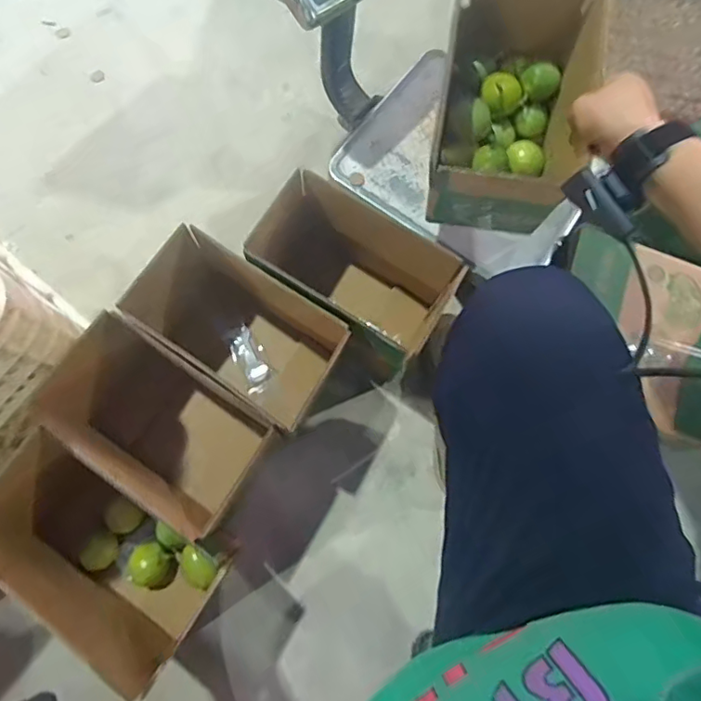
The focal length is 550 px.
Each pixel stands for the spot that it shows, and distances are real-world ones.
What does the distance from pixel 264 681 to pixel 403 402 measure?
376 mm

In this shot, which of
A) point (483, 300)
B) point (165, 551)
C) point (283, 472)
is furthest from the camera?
point (283, 472)

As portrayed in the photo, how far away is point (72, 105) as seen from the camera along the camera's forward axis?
0.86 metres

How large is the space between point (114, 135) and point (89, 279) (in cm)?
25.7

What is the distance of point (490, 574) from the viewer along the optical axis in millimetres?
427

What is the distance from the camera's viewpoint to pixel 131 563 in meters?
0.70

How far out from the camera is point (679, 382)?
68.1 centimetres

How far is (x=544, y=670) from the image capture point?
0.29m

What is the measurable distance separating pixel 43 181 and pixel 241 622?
2.319 feet

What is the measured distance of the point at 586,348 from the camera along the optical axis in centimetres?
38.8

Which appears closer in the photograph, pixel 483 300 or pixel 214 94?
pixel 483 300

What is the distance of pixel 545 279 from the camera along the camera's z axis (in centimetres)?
39.6

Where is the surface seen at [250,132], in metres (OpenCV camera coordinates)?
(-0.166, -0.367, 0.850)

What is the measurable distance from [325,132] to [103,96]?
0.39 m

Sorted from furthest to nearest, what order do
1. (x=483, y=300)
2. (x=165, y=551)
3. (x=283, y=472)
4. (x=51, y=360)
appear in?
1. (x=283, y=472)
2. (x=165, y=551)
3. (x=51, y=360)
4. (x=483, y=300)

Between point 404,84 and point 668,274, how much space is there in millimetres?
444

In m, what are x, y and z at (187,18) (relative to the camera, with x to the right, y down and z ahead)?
(-0.297, -0.607, 0.895)

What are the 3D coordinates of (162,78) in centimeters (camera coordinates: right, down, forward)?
(-32.4, -47.4, 86.5)

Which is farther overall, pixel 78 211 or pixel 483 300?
pixel 78 211

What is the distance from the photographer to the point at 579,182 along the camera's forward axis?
0.46 m

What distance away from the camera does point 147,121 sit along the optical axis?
0.85 meters

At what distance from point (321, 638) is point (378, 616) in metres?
0.07

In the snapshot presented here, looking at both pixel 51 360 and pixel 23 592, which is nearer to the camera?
pixel 23 592
